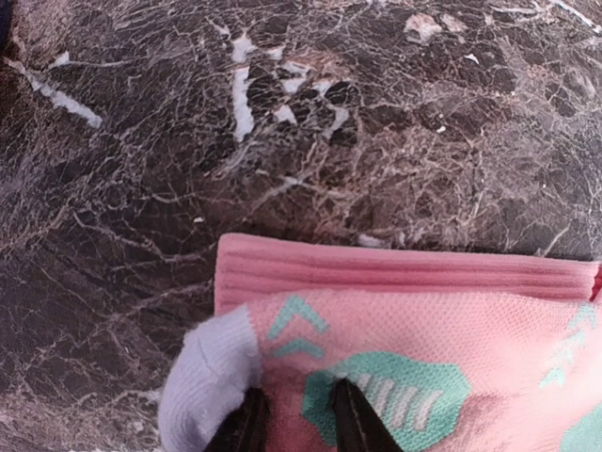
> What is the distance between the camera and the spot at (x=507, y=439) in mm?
87 mm
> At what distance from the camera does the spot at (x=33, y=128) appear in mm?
99 mm
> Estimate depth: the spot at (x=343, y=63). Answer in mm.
98 mm
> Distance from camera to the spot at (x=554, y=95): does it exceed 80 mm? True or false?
true
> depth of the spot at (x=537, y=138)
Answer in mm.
99 mm
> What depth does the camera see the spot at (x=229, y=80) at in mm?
99 mm
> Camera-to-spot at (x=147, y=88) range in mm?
98 mm
